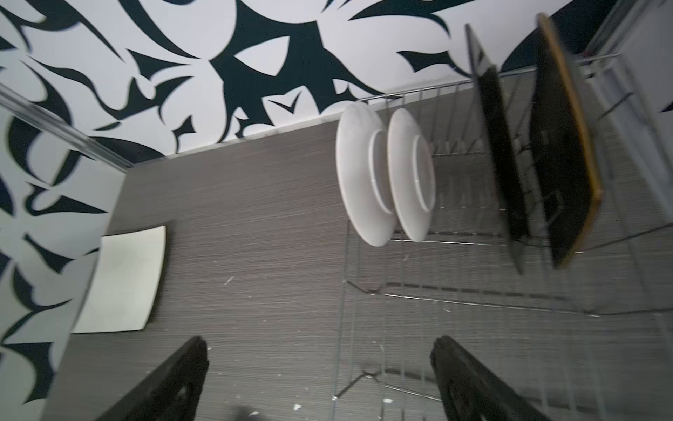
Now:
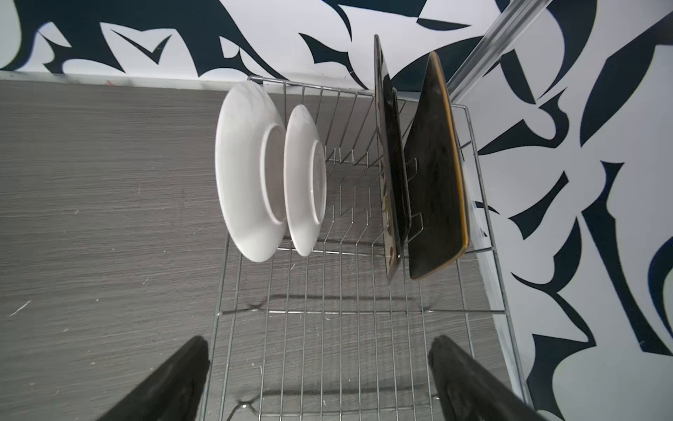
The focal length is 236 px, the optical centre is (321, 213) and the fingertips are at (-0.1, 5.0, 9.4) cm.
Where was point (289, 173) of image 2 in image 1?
[394, 166]
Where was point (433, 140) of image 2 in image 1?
[558, 104]
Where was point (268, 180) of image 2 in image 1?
[377, 176]
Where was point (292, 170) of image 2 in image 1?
[397, 164]
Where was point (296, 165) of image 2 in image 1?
[399, 159]
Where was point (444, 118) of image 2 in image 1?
[561, 75]
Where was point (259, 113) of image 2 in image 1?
[366, 124]
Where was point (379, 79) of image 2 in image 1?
[472, 62]
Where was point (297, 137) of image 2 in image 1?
[399, 135]
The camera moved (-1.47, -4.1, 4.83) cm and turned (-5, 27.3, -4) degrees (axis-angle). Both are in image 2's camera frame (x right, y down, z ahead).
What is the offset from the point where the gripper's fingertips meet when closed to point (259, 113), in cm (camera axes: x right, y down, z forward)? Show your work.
Same point in image 1: (366, 124)
Lens distortion: small
Without the rotation = (366, 124) rotated by (5, -27.3, 4) degrees = (258, 97)
Disparity in y = 97 - 113 = -16 px
Pixels from centre = 97 - 213 = -116 px
Depth = (focal length · move down - pixels from centre · move ahead) / disparity = (236 · (-4.1) - (-116) · 4.83) / (-16) = (-967.6 - (-560.28)) / (-16) = -407.32 / (-16) = 25.5 cm
Right of the camera ≈ -6.7 cm
Down from the camera ≈ -10.1 cm
From the fingertips = (right, down, depth) - fingertips = (-6.7, -10.1, 25.5) - (-0.1, 5.0, 9.4) = (-6.6, -15.1, 16.1) cm
Between the fingers? no
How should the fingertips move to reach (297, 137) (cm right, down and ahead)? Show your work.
Same point in image 1: (399, 135)
Lens distortion: small
Without the rotation = (399, 135) rotated by (5, -27.3, 4) degrees = (290, 117)
Disparity in y = 117 - 137 = -20 px
Pixels from centre = 117 - 213 = -96 px
Depth = (focal length · move down - pixels from centre · move ahead) / disparity = (236 · (-4.1) - (-96) · 4.83) / (-20) = (-967.6 - (-463.68)) / (-20) = -503.92 / (-20) = 25.2 cm
Right of the camera ≈ -2.6 cm
Down from the camera ≈ -7.6 cm
From the fingertips = (right, down, depth) - fingertips = (-2.6, -7.6, 25.2) - (-0.1, 5.0, 9.4) = (-2.5, -12.6, 15.8) cm
Between the fingers? no
